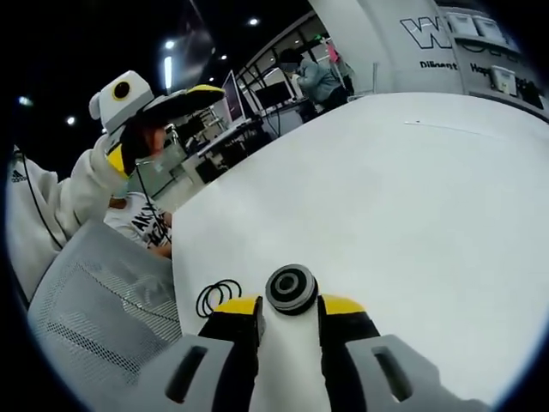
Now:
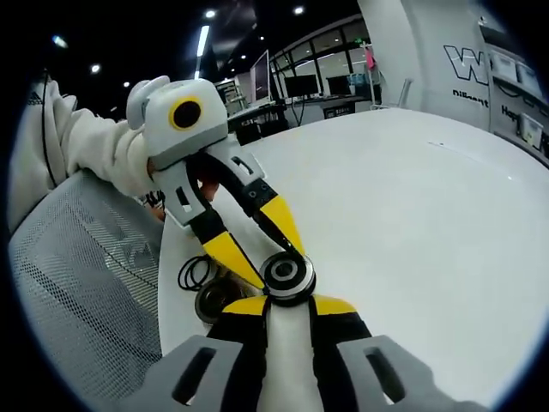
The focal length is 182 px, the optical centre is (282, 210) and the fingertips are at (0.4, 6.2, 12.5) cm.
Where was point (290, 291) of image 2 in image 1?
[294, 301]
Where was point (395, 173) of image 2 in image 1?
[377, 164]
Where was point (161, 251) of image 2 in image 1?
[175, 285]
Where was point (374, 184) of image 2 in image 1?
[358, 180]
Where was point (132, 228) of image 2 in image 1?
[141, 271]
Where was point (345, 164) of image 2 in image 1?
[328, 167]
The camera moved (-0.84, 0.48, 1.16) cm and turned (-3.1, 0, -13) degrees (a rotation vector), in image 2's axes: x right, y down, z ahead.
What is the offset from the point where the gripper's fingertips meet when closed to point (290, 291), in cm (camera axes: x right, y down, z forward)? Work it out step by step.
Match in image 1: (294, 301)
Lens distortion: too large to triangulate
Estimated depth ~ 11.3 cm
Right of the camera ~ 0.5 cm
Down from the camera ~ 5.4 cm
From the fingertips = (right, down, depth) - fingertips = (0.5, 5.4, 11.3) - (0.4, 6.2, 12.5) = (0.1, -0.8, -1.2) cm
Between the fingers? yes
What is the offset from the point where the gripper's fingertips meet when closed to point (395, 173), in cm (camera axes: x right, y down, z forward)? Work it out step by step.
Match in image 1: (377, 164)
Lens distortion: too large to triangulate
Estimated depth ~ 22.9 cm
Right of the camera ~ 16.6 cm
Down from the camera ~ -5.5 cm
From the fingertips = (right, down, depth) - fingertips = (16.6, -5.5, 22.9) - (0.4, 6.2, 12.5) = (16.2, -11.7, 10.4) cm
Between the fingers? no
